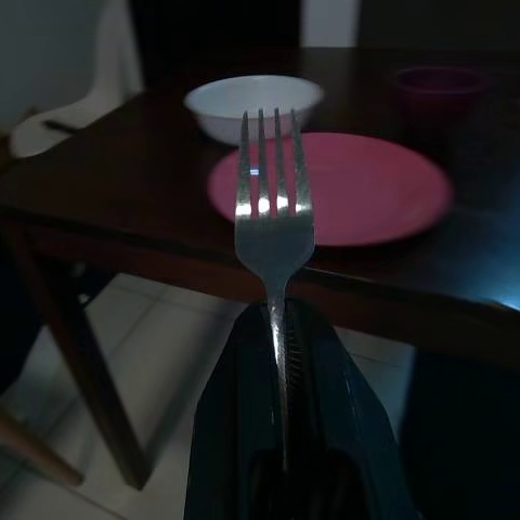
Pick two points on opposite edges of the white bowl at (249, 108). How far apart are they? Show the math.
Real size ≈ 14.4 cm
Endpoints: (196, 118), (321, 95)
Size in the image = √((321 − 196)² + (118 − 95)²) = 127 px
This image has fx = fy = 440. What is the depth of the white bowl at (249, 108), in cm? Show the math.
Distance = focal length × real size / size in the image = 440 × 14.4 / 127 = 49.9 cm
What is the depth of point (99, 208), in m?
0.406
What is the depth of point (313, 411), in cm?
7.0
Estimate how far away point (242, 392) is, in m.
0.073
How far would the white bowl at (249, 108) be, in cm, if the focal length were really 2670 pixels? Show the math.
Distance = focal length × real size / size in the image = 2670 × 14.4 / 127 = 302.7 cm
